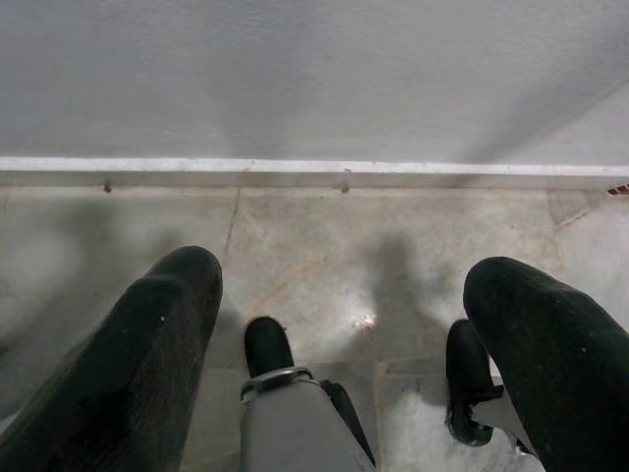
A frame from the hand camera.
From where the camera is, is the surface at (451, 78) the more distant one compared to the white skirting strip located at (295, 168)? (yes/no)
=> no
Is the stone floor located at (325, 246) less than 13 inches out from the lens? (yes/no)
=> no
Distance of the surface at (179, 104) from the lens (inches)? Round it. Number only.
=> 16
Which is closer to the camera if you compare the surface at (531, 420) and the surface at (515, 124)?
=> surface at (531, 420)
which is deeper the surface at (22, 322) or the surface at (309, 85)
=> surface at (22, 322)
